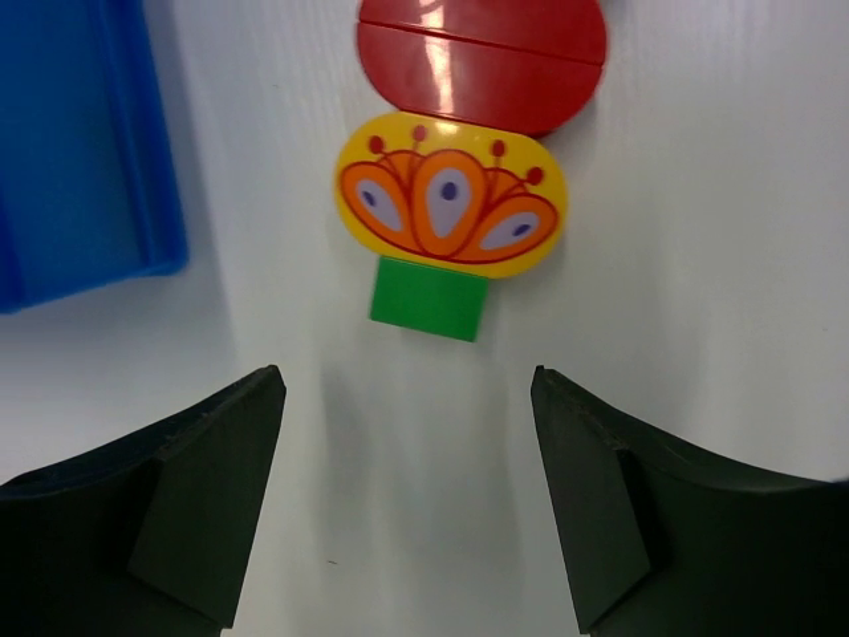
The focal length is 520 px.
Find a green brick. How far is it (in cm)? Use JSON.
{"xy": [419, 297], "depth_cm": 14.7}
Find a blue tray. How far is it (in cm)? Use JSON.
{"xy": [89, 205], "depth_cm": 14.1}
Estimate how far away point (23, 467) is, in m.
0.219
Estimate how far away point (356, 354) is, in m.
0.186
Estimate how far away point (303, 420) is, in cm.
19.5
